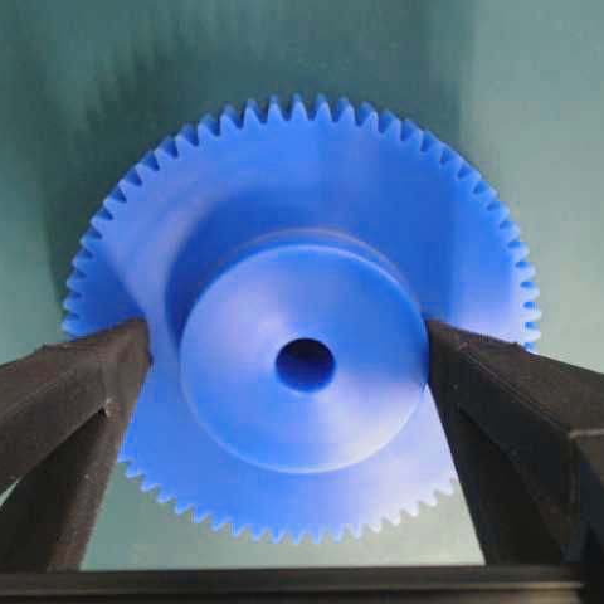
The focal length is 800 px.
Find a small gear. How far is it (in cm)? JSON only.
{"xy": [300, 341], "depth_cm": 17.3}
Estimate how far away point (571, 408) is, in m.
0.104
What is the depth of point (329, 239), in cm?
15.9
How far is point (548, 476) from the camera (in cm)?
9.6
